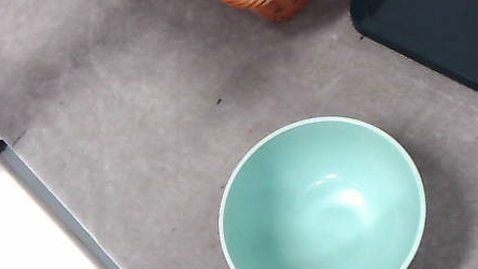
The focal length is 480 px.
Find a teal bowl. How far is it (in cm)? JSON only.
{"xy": [323, 207], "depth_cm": 32.6}
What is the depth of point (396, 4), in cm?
36.4
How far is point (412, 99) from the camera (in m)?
0.337
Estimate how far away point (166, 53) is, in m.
0.437
